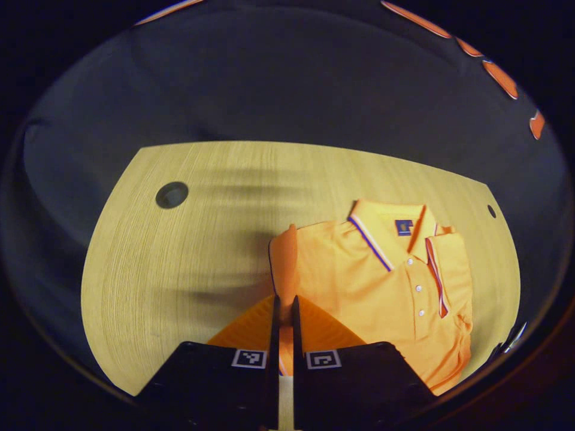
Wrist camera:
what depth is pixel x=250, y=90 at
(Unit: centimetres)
24.8 centimetres.
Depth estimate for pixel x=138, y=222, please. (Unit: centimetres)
23.4 centimetres.
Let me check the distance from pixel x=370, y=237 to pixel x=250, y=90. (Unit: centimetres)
32.3 centimetres.
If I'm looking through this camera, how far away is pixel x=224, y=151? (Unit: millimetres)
346 millimetres.
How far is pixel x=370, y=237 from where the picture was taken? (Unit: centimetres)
25.6 centimetres.
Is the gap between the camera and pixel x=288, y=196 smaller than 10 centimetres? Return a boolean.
False
